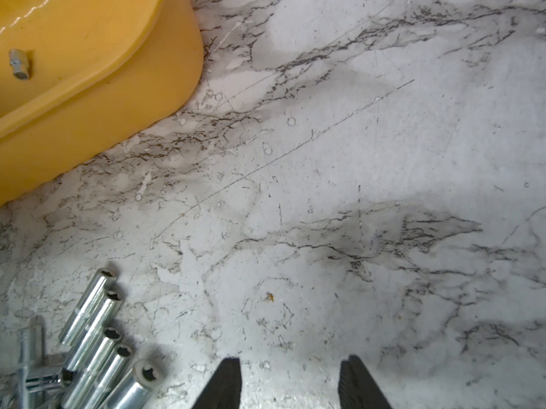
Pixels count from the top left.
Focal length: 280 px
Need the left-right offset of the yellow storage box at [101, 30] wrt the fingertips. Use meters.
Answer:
Just about 0.146m to the left.
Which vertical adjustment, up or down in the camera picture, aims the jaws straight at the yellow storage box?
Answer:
Nudge it up.
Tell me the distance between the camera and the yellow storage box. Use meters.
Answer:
Its depth is about 0.215m.
